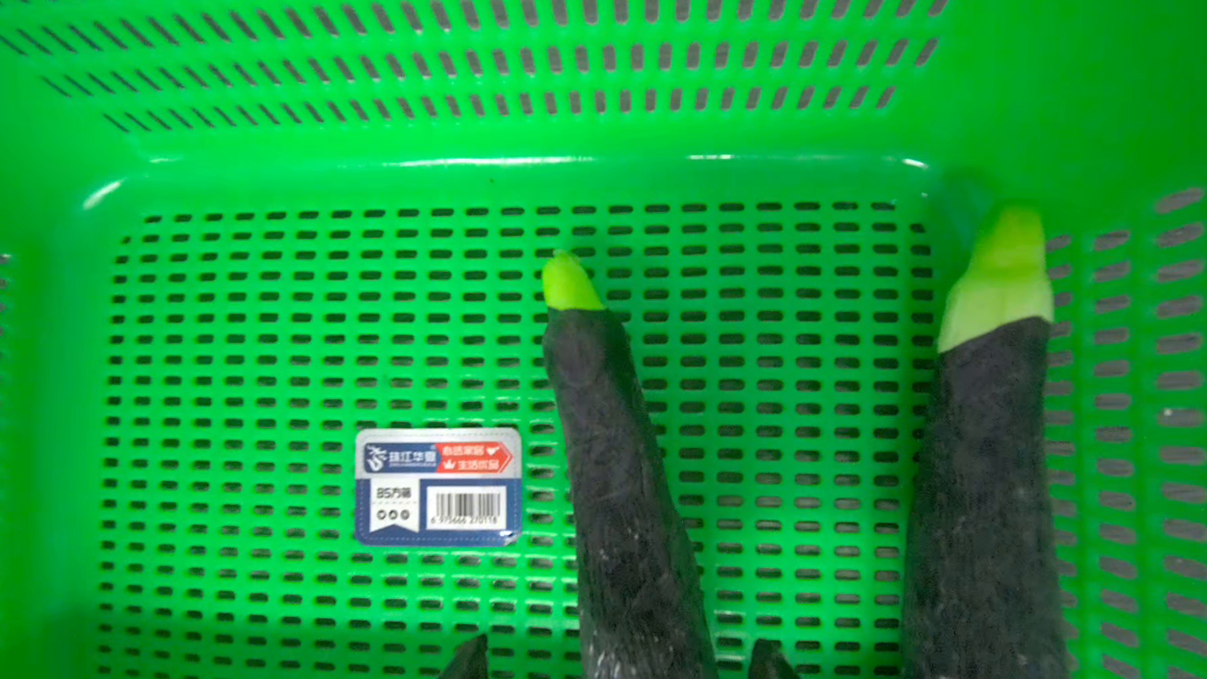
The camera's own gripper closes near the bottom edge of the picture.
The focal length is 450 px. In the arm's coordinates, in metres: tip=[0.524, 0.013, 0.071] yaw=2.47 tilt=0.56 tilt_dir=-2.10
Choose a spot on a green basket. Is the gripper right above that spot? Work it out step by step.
Green basket: at (281, 309)
Spot straight below the gripper: (640, 590)
Offset right in the picture ≈ -0.121 m
Offset up in the picture ≈ 0.084 m
Picture right, in the arm's axes = (cos(yaw), sin(yaw)) = (cos(2.47), sin(2.47)) = (-0.783, 0.622)
Picture up, in the arm's axes = (-sin(yaw), cos(yaw)) = (-0.622, -0.783)
Move = offset right × picture right + offset up × picture up = -0.121 × (-0.783, 0.622) + 0.084 × (-0.622, -0.783) = (0.042, -0.141) m
New position = tip + move = (0.524, 0.013) + (0.042, -0.141) = (0.566, -0.128) m
Distance to move = √(0.042² + (-0.141)²) = 0.147 m
Lined up (within 0.02 m)? 0.147 ≥ 0.02, so no
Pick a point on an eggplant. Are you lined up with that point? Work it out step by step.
Eggplant: at (631, 519)
Spot straight below the gripper: (640, 590)
Offset right in the picture ≈ 0.001 m
Offset up in the picture ≈ 0.026 m
Picture right, in the arm's axes = (cos(yaw), sin(yaw)) = (cos(2.47), sin(2.47)) = (-0.783, 0.622)
Picture up, in the arm's axes = (-sin(yaw), cos(yaw)) = (-0.622, -0.783)
Move = offset right × picture right + offset up × picture up = 0.001 × (-0.783, 0.622) + 0.026 × (-0.622, -0.783) = (-0.017, -0.020) m
New position = tip + move = (0.524, 0.013) + (-0.017, -0.020) = (0.507, -0.007) m
Distance to move = √((-0.017)² + (-0.020)²) = 0.026 m
Lined up (within 0.02 m)? 0.026 ≥ 0.02, so no
